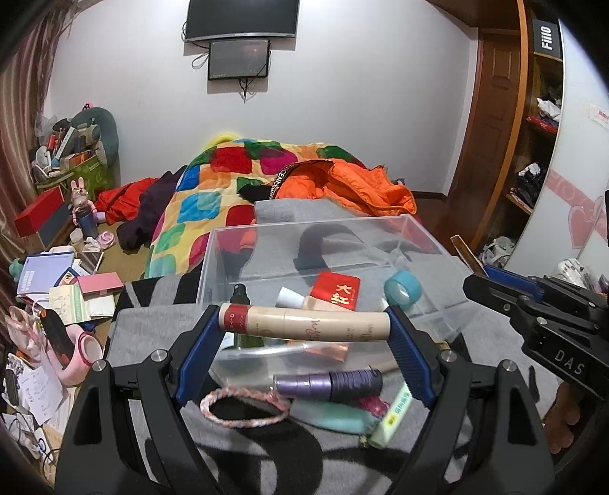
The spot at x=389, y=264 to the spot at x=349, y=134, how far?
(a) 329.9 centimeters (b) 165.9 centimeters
b
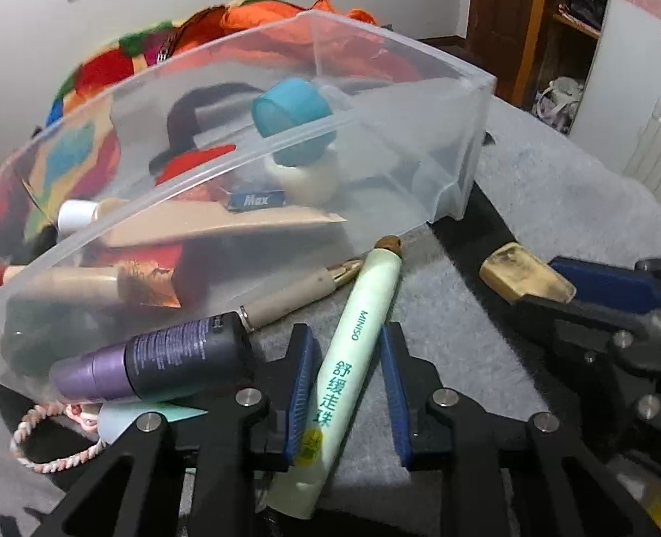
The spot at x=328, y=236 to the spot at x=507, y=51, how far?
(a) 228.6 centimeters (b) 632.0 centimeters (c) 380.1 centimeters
a
